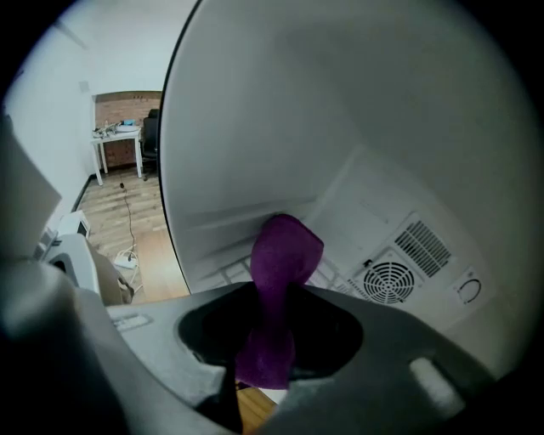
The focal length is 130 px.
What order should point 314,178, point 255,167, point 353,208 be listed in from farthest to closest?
1. point 353,208
2. point 314,178
3. point 255,167

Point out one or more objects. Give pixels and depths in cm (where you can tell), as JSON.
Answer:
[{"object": "purple cloth", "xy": [288, 251], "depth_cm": 10.4}, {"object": "round fan vent", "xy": [389, 282]}]

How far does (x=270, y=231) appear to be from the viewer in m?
0.12

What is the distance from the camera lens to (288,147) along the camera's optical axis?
0.09 meters

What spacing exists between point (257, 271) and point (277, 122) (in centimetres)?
10.8

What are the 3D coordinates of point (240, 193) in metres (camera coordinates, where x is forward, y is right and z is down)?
(0.088, -0.023, -0.017)

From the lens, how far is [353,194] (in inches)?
6.77

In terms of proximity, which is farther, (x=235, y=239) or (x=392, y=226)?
(x=392, y=226)

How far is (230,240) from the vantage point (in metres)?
0.12

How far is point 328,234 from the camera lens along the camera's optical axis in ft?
0.69

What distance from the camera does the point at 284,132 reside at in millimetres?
75

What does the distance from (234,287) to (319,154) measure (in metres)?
0.14

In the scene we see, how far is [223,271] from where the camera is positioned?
0.14 meters

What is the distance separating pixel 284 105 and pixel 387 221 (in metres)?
0.19

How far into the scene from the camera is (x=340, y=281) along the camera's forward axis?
0.641ft

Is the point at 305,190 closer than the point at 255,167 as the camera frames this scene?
No

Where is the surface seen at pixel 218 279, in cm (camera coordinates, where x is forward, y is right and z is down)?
(14.7, -6.8, 7.9)

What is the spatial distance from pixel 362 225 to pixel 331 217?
0.05 m
